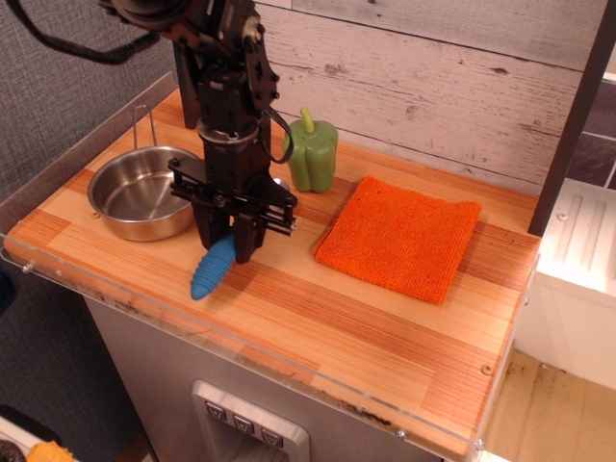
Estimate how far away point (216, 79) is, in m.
0.36
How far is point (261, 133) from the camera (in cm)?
40.2
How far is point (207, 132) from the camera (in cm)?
37.4
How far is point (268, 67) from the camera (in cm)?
36.5
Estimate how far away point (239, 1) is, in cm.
31.3
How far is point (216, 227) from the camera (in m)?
0.44
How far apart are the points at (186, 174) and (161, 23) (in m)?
0.16
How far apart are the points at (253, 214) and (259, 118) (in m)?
0.07
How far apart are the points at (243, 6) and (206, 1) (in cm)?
3.0
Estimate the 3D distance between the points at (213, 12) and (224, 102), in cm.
6.6
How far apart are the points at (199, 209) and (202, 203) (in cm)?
0.6
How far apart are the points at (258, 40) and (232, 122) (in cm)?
5.3
